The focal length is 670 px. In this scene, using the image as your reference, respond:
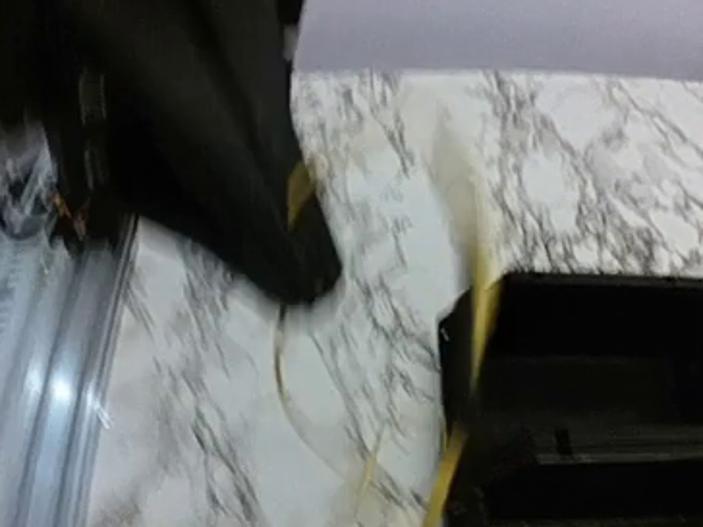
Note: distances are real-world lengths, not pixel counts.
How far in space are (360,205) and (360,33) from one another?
30.1 centimetres

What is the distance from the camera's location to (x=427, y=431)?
405 mm

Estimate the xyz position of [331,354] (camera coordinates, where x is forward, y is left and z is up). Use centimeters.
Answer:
(45.0, 1.4, -6.2)

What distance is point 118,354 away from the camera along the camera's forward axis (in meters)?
0.45

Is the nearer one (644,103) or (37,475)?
(37,475)

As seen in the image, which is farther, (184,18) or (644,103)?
(644,103)

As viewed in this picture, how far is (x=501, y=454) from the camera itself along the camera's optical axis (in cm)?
32.1

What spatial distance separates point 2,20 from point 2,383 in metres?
0.40

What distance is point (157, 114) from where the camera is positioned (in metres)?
0.12

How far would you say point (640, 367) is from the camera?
1.413 feet

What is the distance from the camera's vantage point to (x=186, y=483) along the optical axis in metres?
0.38

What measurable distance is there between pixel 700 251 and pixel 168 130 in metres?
0.52

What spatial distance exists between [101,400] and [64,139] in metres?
0.32

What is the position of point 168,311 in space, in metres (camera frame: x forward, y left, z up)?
(0.481, 0.135, -0.034)

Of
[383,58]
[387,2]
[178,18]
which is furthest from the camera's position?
[383,58]

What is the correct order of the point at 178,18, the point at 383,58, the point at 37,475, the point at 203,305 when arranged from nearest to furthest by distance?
1. the point at 178,18
2. the point at 37,475
3. the point at 203,305
4. the point at 383,58

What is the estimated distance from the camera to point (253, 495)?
1.237 feet

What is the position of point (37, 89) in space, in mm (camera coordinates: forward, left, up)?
(140, 72, 41)

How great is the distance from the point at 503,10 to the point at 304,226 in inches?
27.89

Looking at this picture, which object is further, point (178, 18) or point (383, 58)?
point (383, 58)

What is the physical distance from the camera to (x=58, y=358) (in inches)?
17.84

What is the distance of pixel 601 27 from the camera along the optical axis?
0.75 m

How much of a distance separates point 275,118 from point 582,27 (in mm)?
744
